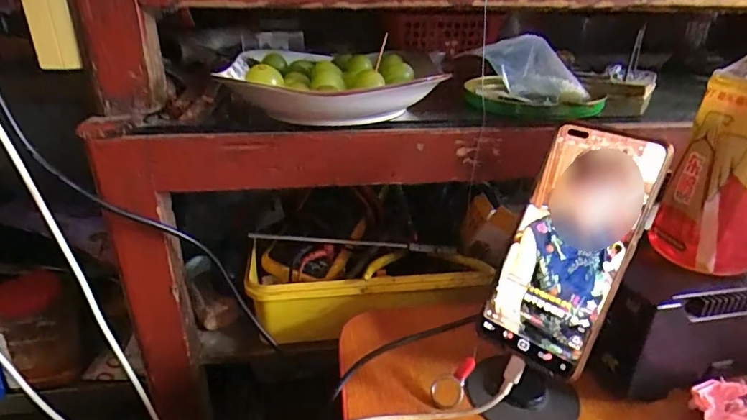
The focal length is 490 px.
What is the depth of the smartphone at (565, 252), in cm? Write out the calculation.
Edges: (622, 131), (526, 361)
Actual size across the line of sight ≈ 16.9 cm
Size in pixels = √((622 − 526)² + (361 − 131)²) = 249 px
Distance from the camera = focal length × actual size ÷ size in pixels = 490 × 16.9 ÷ 249 = 33.3 cm
